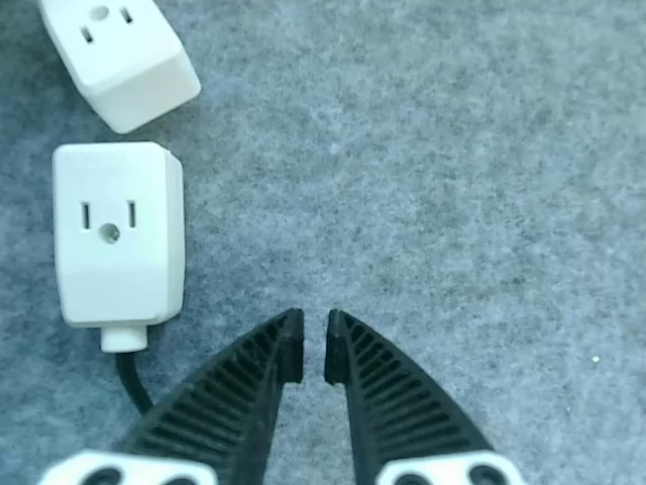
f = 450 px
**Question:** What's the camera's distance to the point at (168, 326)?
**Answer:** 13.7 cm

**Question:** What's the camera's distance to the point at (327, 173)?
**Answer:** 14.9 cm

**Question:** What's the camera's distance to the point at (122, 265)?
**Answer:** 12.0 cm

